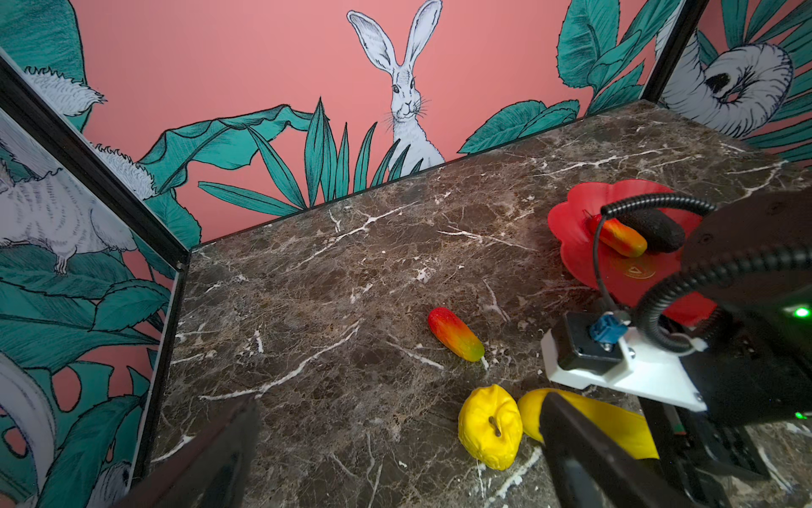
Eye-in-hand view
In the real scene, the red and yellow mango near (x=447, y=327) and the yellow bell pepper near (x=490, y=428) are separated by 11.9 centimetres, point to point.
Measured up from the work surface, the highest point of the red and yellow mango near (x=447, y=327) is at 3.6 centimetres.
